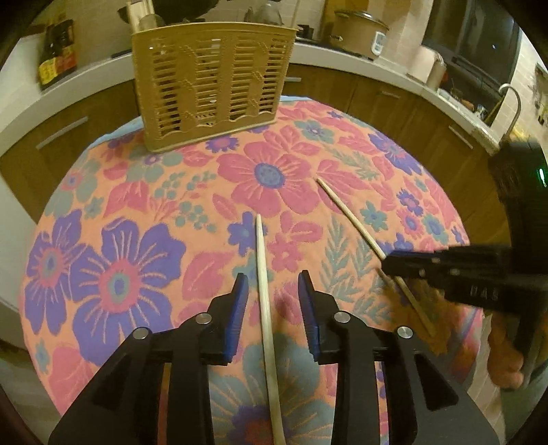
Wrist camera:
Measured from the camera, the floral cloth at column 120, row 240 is 5.6 in away.
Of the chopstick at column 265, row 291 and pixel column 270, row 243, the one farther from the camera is pixel column 270, row 243.
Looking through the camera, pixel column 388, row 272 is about 6.2 in away.
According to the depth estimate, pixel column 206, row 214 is 6.7 in from the camera.
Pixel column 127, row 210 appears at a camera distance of 6.2 in.
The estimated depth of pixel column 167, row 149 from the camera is 8.2 in.
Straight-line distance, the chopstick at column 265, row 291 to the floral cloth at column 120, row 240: 5.0 in.
